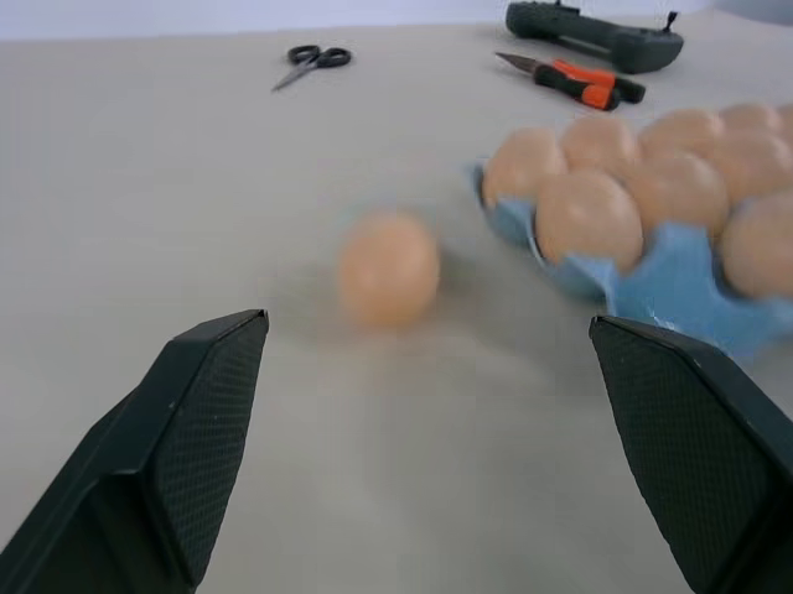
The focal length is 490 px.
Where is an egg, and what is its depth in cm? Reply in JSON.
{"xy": [390, 267], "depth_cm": 17.3}
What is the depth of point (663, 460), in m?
0.076
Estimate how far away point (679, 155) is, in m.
0.205
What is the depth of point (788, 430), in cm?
6.0
